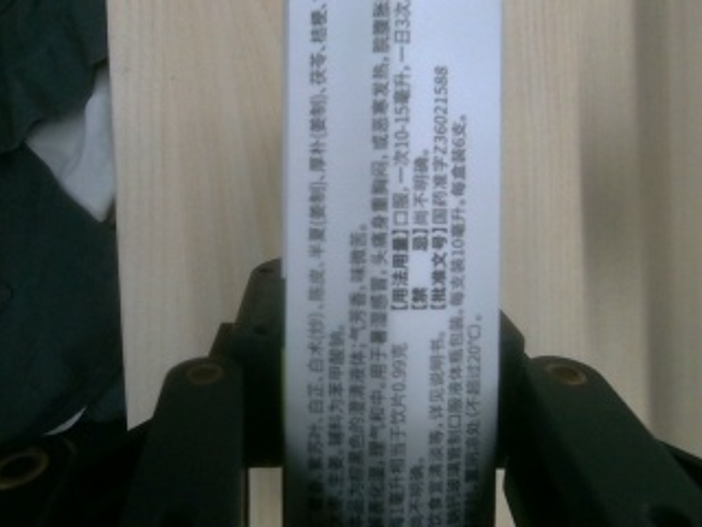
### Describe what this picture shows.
A black gripper holds a white box printed with Chinese text in front of a light wood surface, with dark green fabric and a patch of white at the left.

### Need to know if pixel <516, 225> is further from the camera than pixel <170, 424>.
yes

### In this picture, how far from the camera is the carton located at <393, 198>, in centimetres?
6.7

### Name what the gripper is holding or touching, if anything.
A white medicine box with Chinese text

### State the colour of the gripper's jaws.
The gripper's jaws are black.

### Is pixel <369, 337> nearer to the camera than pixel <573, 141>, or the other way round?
pixel <369, 337>

